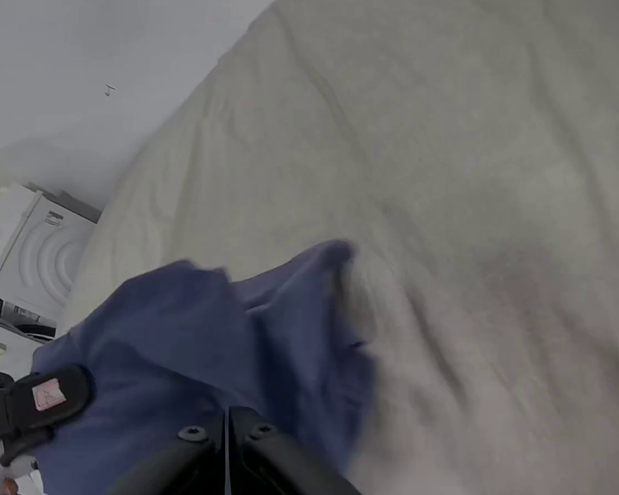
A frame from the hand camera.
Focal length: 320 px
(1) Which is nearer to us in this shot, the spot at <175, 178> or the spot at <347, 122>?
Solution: the spot at <347, 122>
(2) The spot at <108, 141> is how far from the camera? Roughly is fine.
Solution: approx. 1108 millimeters
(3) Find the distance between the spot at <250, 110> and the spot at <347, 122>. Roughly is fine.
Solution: approx. 189 millimeters
